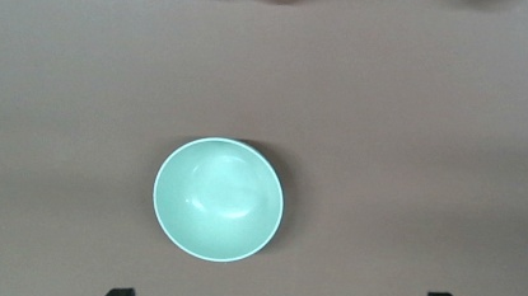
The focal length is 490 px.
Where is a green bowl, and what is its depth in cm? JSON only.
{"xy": [218, 191], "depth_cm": 55.8}
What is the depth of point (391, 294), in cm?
57.7
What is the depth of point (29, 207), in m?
0.57
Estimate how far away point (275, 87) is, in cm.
53.7
